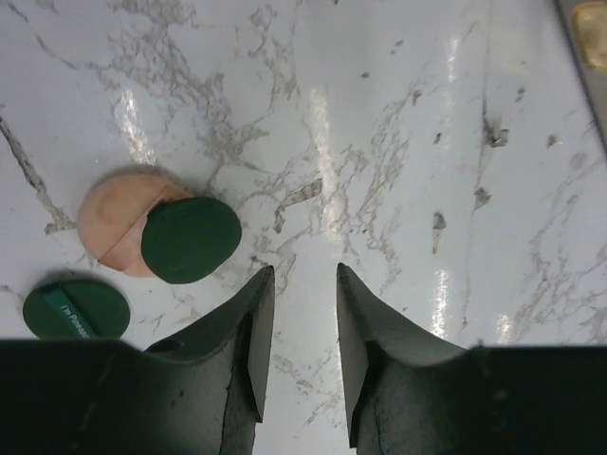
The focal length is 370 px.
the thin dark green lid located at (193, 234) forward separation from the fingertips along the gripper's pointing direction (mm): 38
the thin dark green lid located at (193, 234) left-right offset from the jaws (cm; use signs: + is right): -5.7
